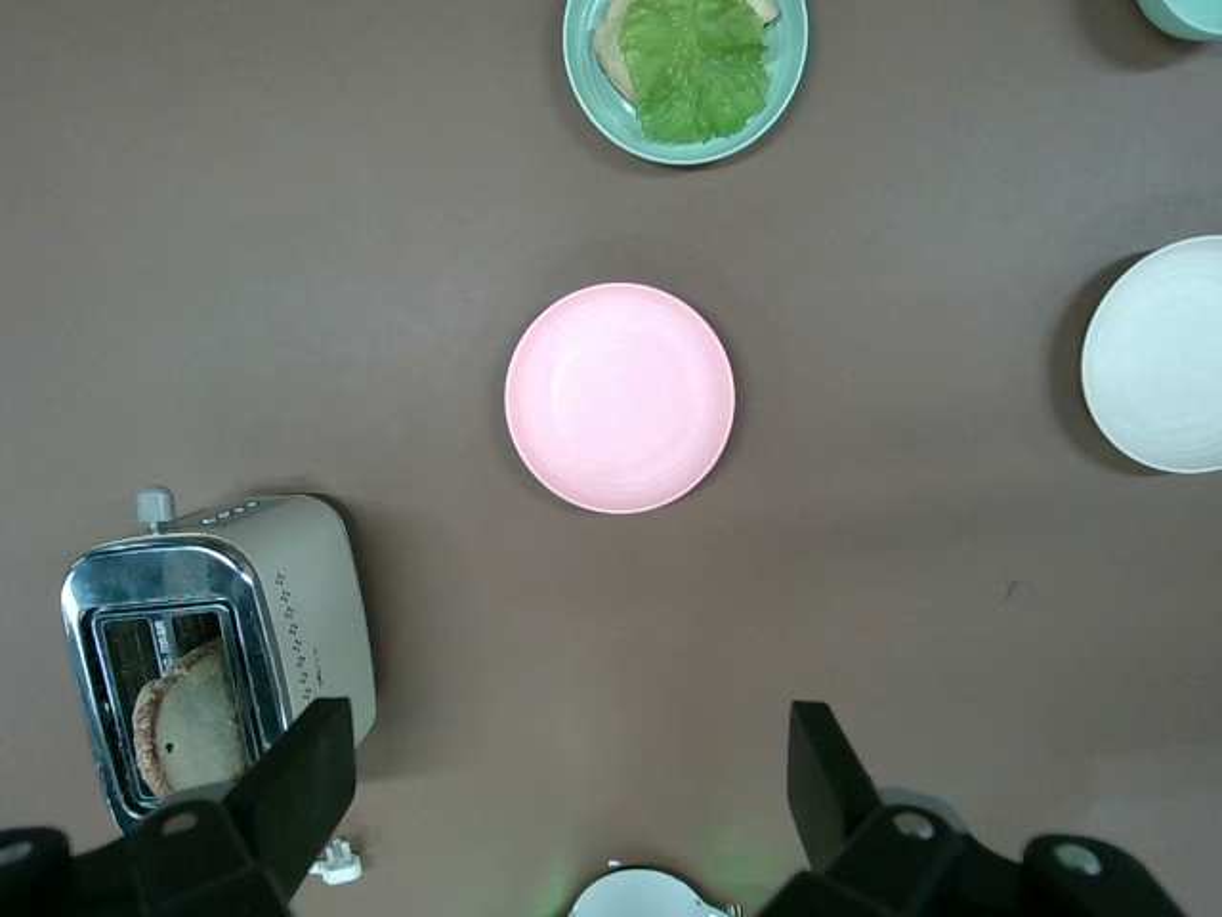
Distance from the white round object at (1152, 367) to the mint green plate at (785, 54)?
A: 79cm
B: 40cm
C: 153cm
B
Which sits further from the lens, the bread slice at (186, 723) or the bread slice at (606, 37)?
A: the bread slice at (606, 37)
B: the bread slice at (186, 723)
A
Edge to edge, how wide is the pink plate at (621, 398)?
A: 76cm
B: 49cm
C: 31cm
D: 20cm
D
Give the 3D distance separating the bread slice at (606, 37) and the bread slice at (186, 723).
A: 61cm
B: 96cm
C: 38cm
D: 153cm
A
